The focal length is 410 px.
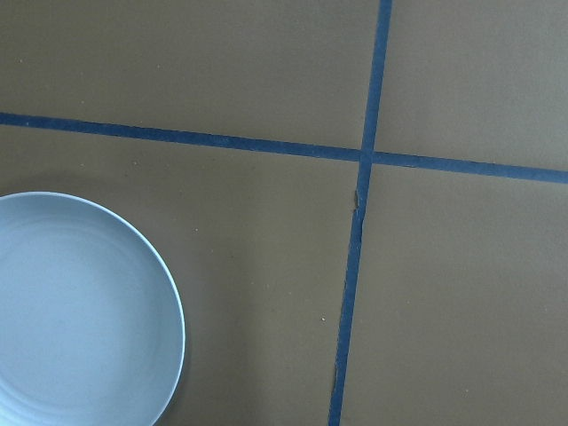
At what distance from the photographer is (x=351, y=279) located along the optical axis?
0.35 metres

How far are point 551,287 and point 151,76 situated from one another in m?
0.38

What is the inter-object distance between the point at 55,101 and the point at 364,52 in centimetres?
26.0

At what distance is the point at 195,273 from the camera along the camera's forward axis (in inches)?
13.84

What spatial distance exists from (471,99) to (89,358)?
38.9 centimetres

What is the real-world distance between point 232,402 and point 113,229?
7.10 inches

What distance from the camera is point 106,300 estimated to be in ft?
1.15

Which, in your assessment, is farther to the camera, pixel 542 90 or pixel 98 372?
pixel 98 372

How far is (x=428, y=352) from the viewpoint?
1.146 feet

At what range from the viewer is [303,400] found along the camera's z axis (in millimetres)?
355

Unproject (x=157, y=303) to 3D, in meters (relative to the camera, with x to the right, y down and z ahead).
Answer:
(-0.107, 0.077, 0.345)

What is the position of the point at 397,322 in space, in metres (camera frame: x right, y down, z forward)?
(0.095, 0.094, 0.348)

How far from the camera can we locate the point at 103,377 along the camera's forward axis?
1.163 feet

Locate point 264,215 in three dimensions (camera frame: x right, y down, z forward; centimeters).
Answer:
(-1.8, 0.3, 34.5)

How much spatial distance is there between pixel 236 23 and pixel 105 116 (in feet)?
0.44

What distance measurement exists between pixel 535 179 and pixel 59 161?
399mm

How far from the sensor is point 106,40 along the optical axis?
340mm

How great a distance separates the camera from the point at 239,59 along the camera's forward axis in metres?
0.34

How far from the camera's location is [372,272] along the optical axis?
34.6cm
